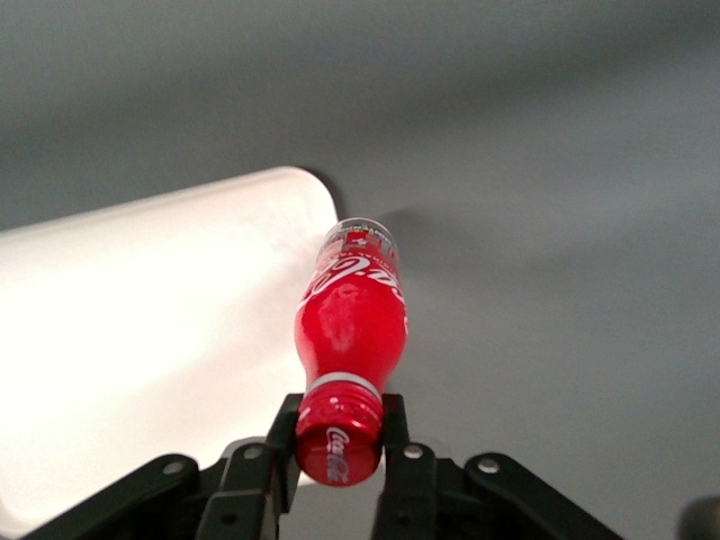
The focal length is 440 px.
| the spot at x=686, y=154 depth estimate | 0.33 m |
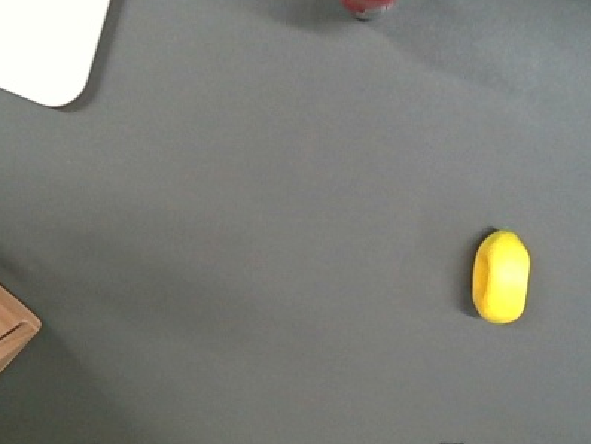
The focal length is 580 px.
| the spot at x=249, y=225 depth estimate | 0.54 m |
